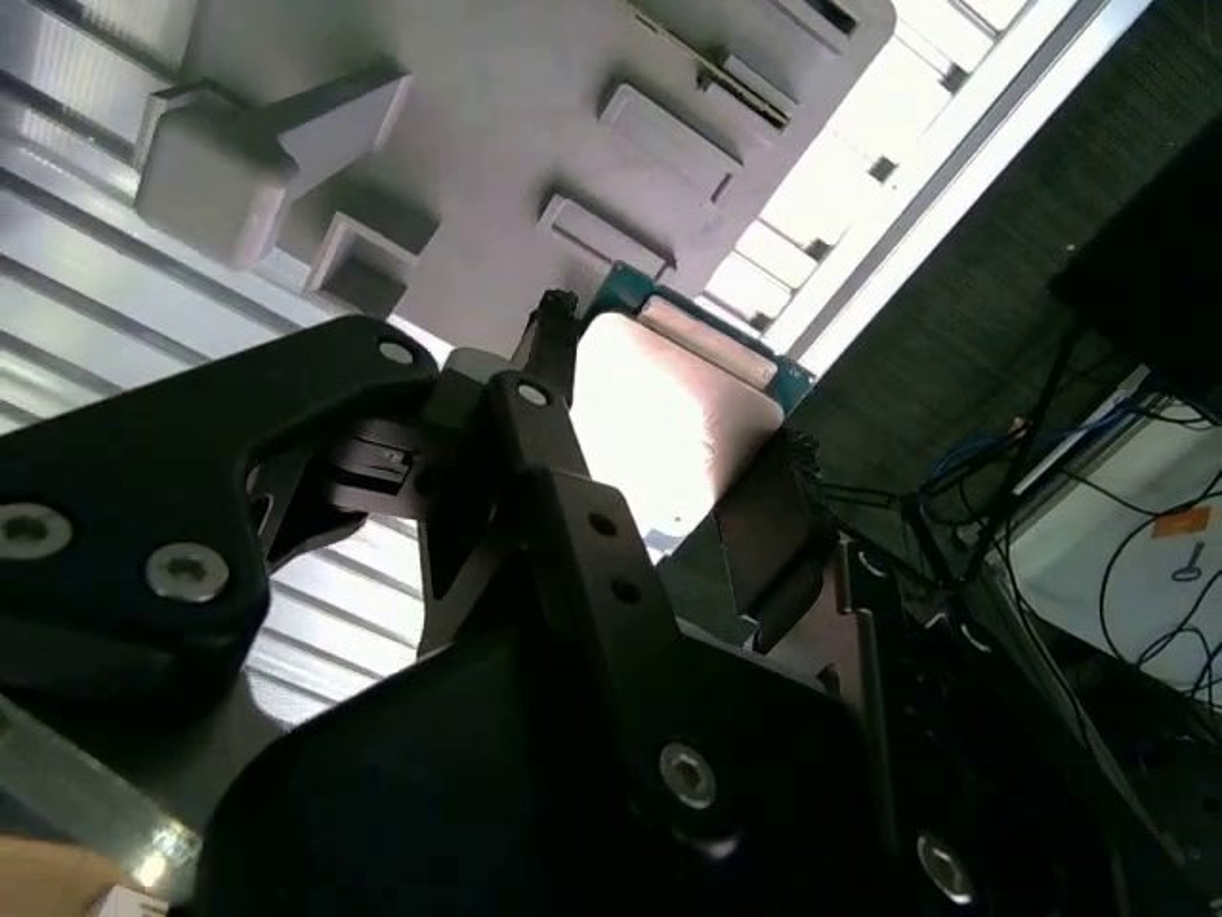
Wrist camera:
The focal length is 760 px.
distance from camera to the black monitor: 105.9 cm.
